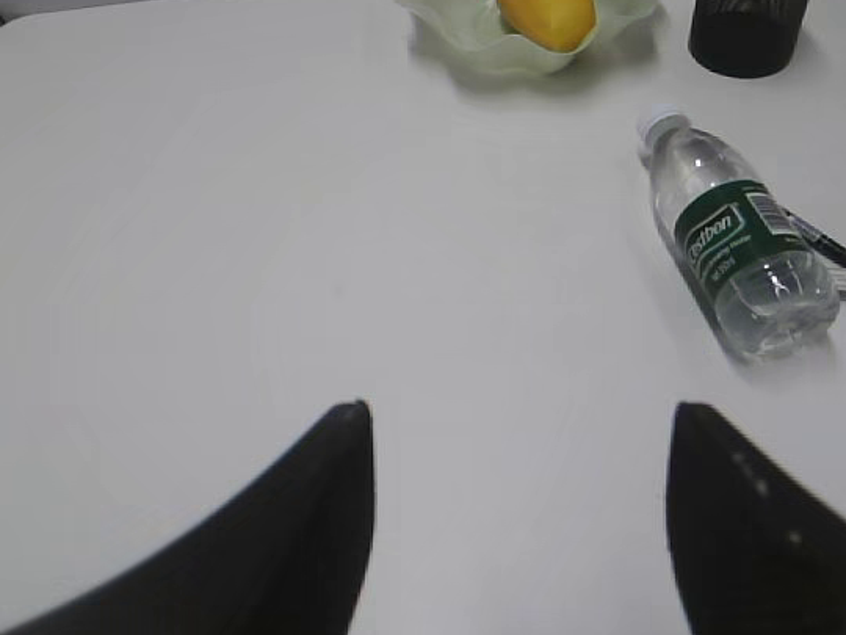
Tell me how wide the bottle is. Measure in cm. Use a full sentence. The physical width of the bottle comes out to 5.9 cm.
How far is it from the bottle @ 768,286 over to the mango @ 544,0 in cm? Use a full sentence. In the real scene, the bottle @ 768,286 and the mango @ 544,0 are separated by 28.6 cm, point to point.
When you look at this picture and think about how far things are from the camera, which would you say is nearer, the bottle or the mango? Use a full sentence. Comparing how far the bottle and the mango are from the camera, the nearer is the bottle.
